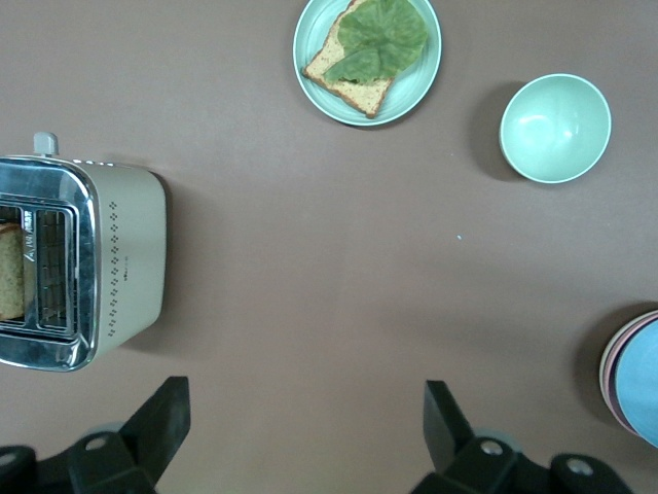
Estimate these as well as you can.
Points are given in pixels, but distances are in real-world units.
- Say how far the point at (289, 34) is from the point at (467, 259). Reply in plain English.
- Roughly 16.2 inches.
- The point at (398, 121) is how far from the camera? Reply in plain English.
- It's about 22.2 inches away.
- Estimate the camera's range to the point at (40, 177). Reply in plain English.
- Its depth is about 17.0 inches.
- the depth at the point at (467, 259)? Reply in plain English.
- The point at (467, 259) sits about 23.0 inches away.
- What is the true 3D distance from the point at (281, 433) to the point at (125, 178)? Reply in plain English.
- Close to 17.9 inches.
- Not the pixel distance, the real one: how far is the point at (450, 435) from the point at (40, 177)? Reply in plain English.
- Best guess: 19.5 inches.
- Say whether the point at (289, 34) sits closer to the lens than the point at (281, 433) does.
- yep
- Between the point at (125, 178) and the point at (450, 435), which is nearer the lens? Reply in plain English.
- The closer one is the point at (450, 435).
